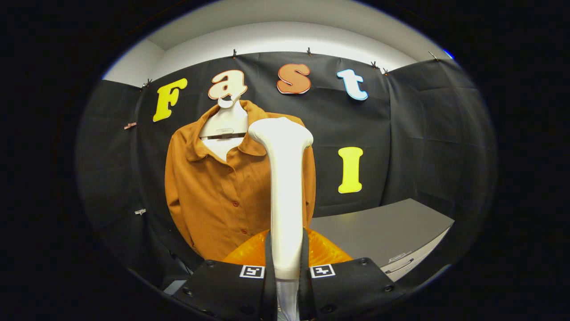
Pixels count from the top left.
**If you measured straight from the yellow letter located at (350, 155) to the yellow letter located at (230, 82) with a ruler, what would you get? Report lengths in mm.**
Looks like 888 millimeters.

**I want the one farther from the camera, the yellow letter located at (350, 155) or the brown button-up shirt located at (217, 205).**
The more distant is the yellow letter.

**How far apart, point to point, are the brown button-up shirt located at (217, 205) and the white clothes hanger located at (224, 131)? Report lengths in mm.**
That's roughly 223 millimeters.

